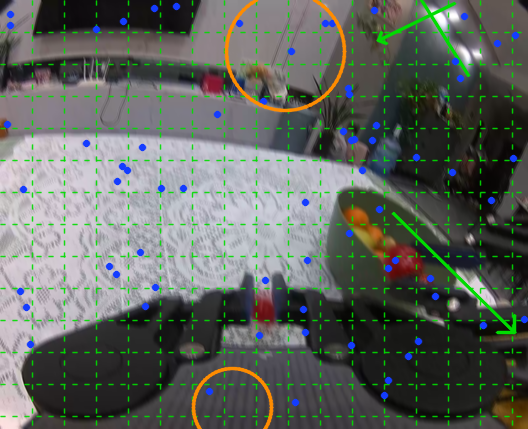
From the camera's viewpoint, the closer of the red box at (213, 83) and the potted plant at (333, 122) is the red box.
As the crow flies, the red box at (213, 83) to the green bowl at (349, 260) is 1.69 m.
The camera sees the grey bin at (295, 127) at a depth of 1.62 m.
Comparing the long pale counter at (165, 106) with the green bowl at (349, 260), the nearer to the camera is the green bowl.
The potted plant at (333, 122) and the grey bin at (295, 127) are 0.62 m apart.
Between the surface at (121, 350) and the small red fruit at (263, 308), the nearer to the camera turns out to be the surface at (121, 350).
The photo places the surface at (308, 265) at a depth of 0.30 m.
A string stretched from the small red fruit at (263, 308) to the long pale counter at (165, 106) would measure 1.58 m.
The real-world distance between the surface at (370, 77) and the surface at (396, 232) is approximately 2.36 m.
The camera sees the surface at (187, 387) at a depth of 0.05 m.
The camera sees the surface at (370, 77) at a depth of 2.02 m.
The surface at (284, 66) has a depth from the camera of 1.73 m.
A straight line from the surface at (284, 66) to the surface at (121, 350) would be 2.13 m long.
